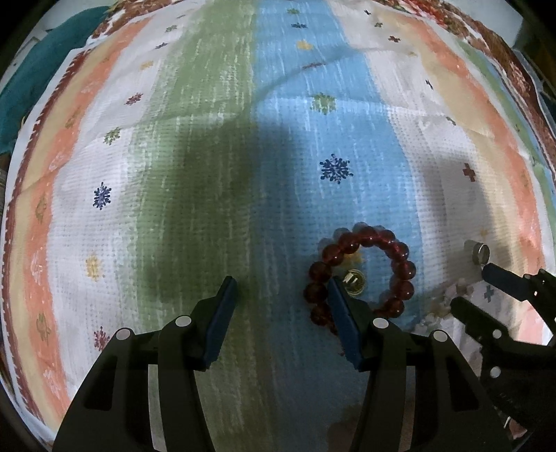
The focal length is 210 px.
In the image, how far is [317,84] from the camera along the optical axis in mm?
154

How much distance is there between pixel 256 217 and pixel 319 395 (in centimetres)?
12.3

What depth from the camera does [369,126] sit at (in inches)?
5.75

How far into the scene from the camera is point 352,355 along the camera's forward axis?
0.07 meters

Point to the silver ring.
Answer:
(479, 251)

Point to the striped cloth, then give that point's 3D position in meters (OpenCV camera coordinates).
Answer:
[194,146], at (-0.065, -0.062, 0.141)

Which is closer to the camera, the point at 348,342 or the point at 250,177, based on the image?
the point at 348,342

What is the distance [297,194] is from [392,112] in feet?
0.39

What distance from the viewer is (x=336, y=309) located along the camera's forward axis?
96 mm

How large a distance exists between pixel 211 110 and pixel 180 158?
4.9 cm

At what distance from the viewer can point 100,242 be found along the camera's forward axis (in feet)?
0.39

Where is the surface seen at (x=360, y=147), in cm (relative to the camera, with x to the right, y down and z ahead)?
(5.8, -6.0, 14.2)

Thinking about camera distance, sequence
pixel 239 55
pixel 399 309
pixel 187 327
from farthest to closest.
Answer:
pixel 239 55 > pixel 399 309 > pixel 187 327

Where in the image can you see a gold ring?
[354, 283]

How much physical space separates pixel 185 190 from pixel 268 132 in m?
0.07

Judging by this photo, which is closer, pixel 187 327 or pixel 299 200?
pixel 187 327

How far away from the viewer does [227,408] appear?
9.8cm

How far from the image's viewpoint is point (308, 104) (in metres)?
0.15

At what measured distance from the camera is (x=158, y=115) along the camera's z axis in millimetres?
146

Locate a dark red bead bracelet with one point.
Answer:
[368,264]

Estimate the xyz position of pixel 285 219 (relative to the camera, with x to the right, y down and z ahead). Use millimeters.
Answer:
(2, -6, 131)
